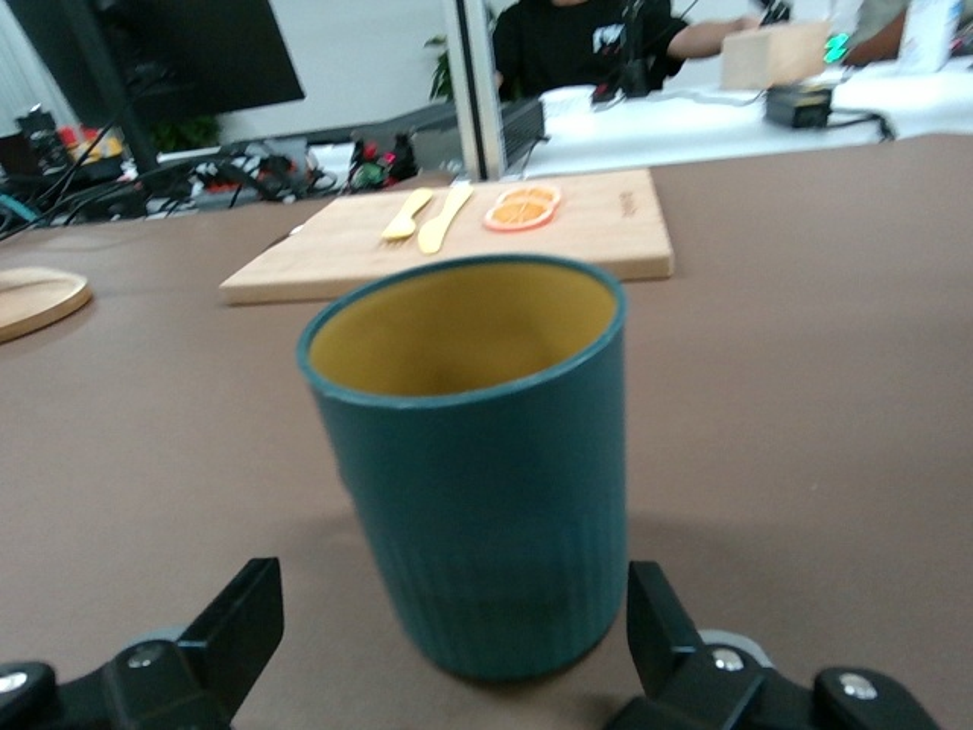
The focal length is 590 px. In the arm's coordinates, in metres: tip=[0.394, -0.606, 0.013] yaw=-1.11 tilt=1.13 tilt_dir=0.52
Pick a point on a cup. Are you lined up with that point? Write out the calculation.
Cup: at (470, 457)
Where the gripper would land, going straight down: (464, 636)
Offset right in the picture ~ 0.013 m
Offset up in the picture ~ -0.016 m (measured in the arm's xy plane; from this camera angle, the point appears above the landing spot)
Picture right, in the arm's axes = (cos(yaw), sin(yaw)) = (cos(-1.11), sin(-1.11)) = (0.445, -0.896)
Picture up, in the arm's axes = (-sin(yaw), cos(yaw)) = (0.896, 0.445)
Move = offset right * picture right + offset up * picture up = 0.013 * (0.445, -0.896) + (-0.016) * (0.896, 0.445) = (-0.009, -0.019) m
Target = tip + move = (0.394, -0.606) + (-0.009, -0.019) = (0.385, -0.625) m
Distance to move = sqrt((-0.009)**2 + (-0.019)**2) = 0.021 m
Lined up (within 0.02 m)? 0.021 >= 0.02, so no
